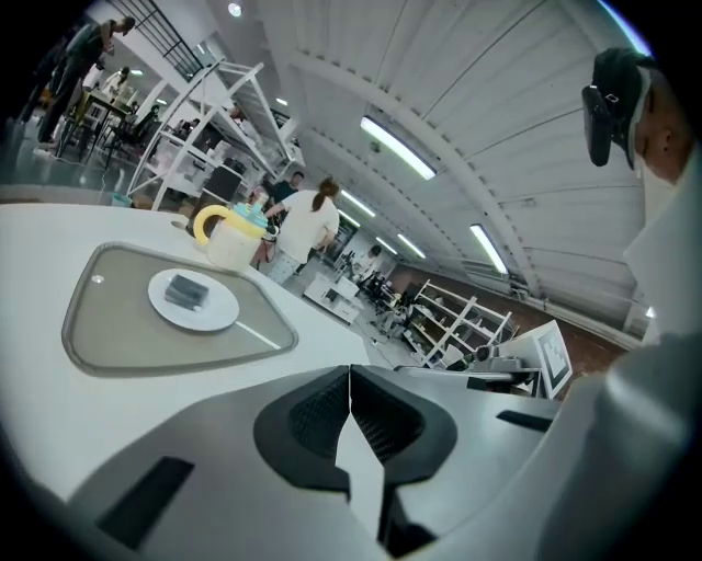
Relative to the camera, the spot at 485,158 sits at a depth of 1.33 meters.
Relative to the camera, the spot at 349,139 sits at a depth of 2.65 meters.
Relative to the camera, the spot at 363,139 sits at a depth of 2.44 meters.
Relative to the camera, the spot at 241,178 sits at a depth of 0.38 meters.
